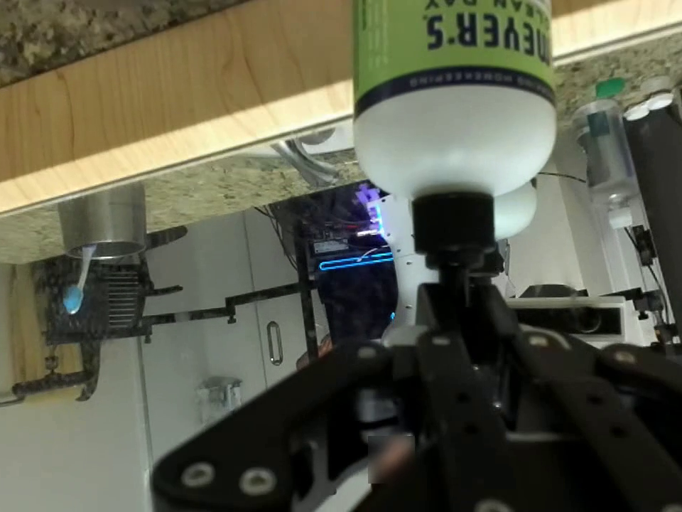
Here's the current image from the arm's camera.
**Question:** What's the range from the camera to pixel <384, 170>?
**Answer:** I'd say 173 mm.

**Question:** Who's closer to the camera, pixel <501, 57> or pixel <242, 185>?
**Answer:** I'd say pixel <501, 57>.

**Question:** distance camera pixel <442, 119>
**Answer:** It's about 155 mm away.

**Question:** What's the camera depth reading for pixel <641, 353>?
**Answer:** The depth is 117 mm.

